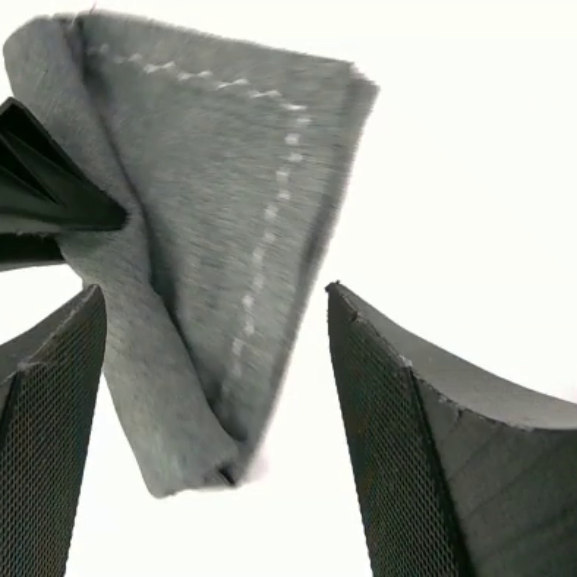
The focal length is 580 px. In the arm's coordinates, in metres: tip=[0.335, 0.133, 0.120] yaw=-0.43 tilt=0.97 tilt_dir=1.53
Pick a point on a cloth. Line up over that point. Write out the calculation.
Cloth: at (221, 141)
Spot straight below the gripper: (344, 268)
Gap right in the image ≈ -0.059 m
Gap up in the image ≈ 0.060 m
Image right, in the arm's axes = (cos(yaw), sin(yaw)) = (cos(-0.43), sin(-0.43)) = (0.909, -0.417)
Image up, in the arm's axes = (-sin(yaw), cos(yaw)) = (0.417, 0.909)
Move = gap right × image right + gap up × image up = -0.059 × (0.909, -0.417) + 0.060 × (0.417, 0.909) = (-0.029, 0.079) m
Target = tip + move = (0.335, 0.133) + (-0.029, 0.079) = (0.306, 0.212) m
Length of the move = √((-0.029)² + 0.079²) = 0.084 m
Lined up before the move (within 0.02 m)? 0.084 ≥ 0.02, so no
